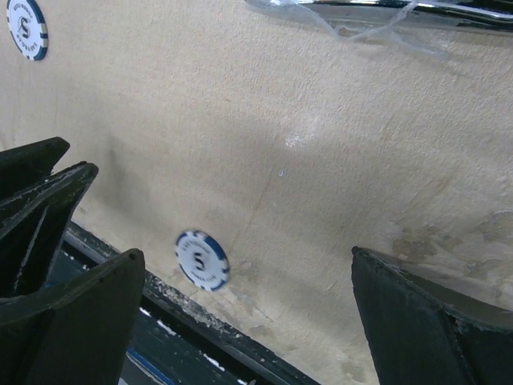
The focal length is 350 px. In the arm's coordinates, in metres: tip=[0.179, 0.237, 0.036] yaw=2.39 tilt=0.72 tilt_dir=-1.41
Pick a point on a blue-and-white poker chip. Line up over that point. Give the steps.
Blue-and-white poker chip: at (203, 261)
Going straight down, the gripper lands at: (280, 232)
Error right in the picture ≈ -0.053 m
Error up in the picture ≈ -0.036 m
Picture right, in the arm's axes = (cos(yaw), sin(yaw)) = (cos(2.39), sin(2.39)) = (-0.731, 0.683)
Picture up, in the arm's axes = (-sin(yaw), cos(yaw)) = (-0.683, -0.731)
Move = error right × picture right + error up × picture up = -0.053 × (-0.731, 0.683) + (-0.036) × (-0.683, -0.731) = (0.063, -0.010) m
Goal = tip + move = (0.179, 0.237) + (0.063, -0.010) = (0.242, 0.227) m
Distance to move = √(0.063² + (-0.010)²) = 0.064 m
Lined up to begin with (within 0.02 m)? 0.064 ≥ 0.02, so no
